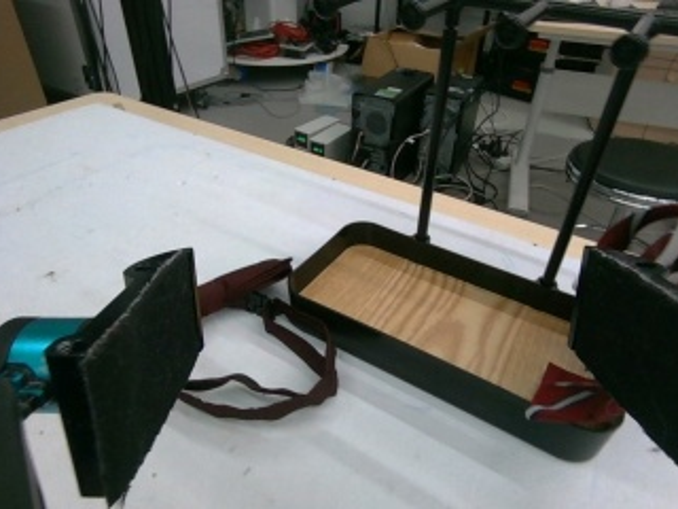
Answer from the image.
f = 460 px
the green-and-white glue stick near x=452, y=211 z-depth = green-and-white glue stick not visible
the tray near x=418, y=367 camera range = 25.6 cm
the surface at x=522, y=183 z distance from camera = 166.1 cm
